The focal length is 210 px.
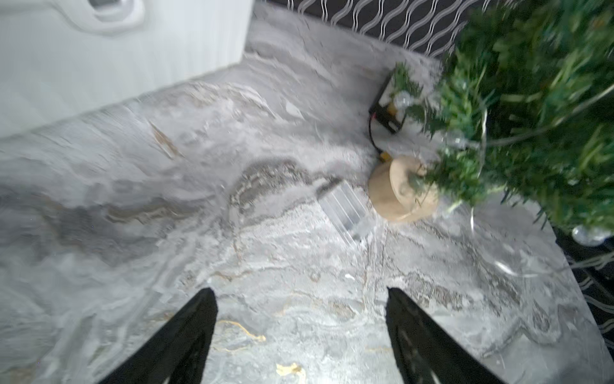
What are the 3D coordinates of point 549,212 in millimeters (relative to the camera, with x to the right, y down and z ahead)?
(201, 24, 174)

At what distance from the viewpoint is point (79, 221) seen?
0.686 feet

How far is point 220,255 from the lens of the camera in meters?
0.243

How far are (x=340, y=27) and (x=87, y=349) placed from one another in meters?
0.610

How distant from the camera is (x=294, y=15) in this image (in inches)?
17.04

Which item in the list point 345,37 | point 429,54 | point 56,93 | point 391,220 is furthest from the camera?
point 429,54

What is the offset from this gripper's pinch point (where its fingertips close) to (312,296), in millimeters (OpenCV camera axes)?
(12, 82, 169)

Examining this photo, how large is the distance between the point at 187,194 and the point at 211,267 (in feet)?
0.275

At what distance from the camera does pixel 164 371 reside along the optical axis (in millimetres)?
63

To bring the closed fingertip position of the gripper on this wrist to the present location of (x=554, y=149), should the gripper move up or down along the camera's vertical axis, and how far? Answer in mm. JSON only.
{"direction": "up", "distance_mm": 72}

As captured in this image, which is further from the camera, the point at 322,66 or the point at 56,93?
the point at 322,66

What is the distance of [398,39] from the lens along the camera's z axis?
54.6cm

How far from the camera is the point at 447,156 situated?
0.208 m

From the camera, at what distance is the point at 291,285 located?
0.260m

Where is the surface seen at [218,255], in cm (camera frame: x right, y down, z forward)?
(-9.5, 7.8, 24.3)

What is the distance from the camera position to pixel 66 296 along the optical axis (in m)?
0.189

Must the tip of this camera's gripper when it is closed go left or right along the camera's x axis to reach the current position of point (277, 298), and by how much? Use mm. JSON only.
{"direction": "left", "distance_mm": 29}

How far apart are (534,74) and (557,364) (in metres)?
0.511

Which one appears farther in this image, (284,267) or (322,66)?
(322,66)

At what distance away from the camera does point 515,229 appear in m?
0.459

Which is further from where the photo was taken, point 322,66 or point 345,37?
point 345,37

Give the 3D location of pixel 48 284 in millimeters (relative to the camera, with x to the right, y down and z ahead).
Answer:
(-222, 85, 188)

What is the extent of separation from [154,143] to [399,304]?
29.0 centimetres

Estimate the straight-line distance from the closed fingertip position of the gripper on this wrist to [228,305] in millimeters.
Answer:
173

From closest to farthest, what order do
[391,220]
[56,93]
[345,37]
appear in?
[56,93] < [391,220] < [345,37]

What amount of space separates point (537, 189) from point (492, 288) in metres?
0.305

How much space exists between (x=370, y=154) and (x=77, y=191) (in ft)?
1.275
